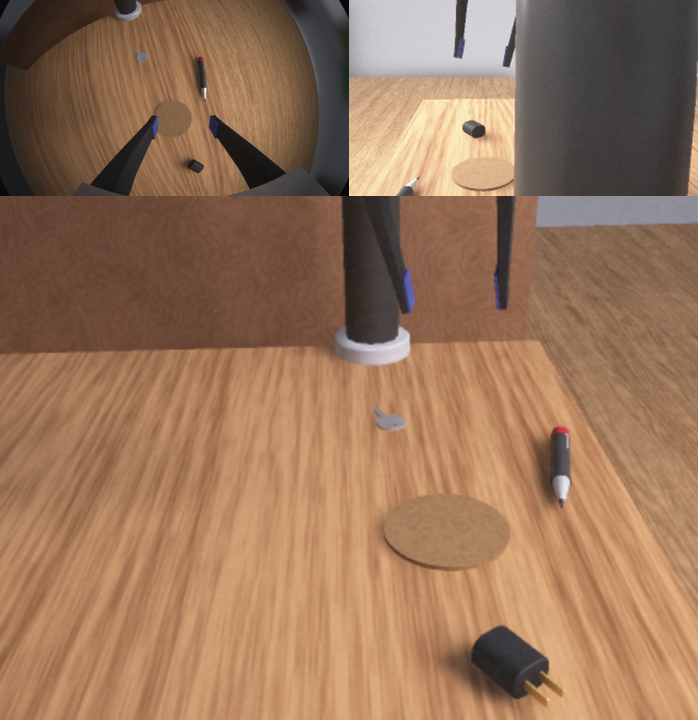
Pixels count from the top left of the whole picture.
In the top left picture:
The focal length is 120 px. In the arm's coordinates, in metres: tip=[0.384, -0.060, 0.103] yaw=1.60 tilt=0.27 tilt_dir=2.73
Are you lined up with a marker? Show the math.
Marker: at (202, 76)
Where the gripper would land: (171, 111)
Gap right in the image: about 0.083 m
Gap up in the image: about 0.092 m
Image right, in the arm's axes = (cos(yaw), sin(yaw)) = (cos(1.60), sin(1.60)) = (-0.029, 1.000)
Image up, in the arm's axes = (-sin(yaw), cos(yaw)) = (-1.000, -0.029)
Move = gap right * image right + gap up * image up = 0.083 * (-0.029, 1.000) + 0.092 * (-1.000, -0.029) = (-0.094, 0.080) m
Goal = tip + move = (0.384, -0.060) + (-0.094, 0.080) = (0.290, 0.020) m
Length of the move = sqrt((-0.094)^2 + 0.080^2) = 0.123 m
Lined up (within 0.02 m)? 0.123 >= 0.02, so no
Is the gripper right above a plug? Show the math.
Plug: at (196, 166)
Where the gripper would land: (171, 111)
Gap right in the image: about 0.066 m
Gap up in the image: about -0.157 m
Image right, in the arm's axes = (cos(yaw), sin(yaw)) = (cos(1.60), sin(1.60)) = (-0.029, 1.000)
Image up, in the arm's axes = (-sin(yaw), cos(yaw)) = (-1.000, -0.029)
Move = gap right * image right + gap up * image up = 0.066 * (-0.029, 1.000) + (-0.157) * (-1.000, -0.029) = (0.155, 0.071) m
Goal = tip + move = (0.384, -0.060) + (0.155, 0.071) = (0.539, 0.011) m
Length of the move = sqrt(0.155^2 + 0.071^2) = 0.170 m
Lined up (within 0.02 m)? 0.170 >= 0.02, so no
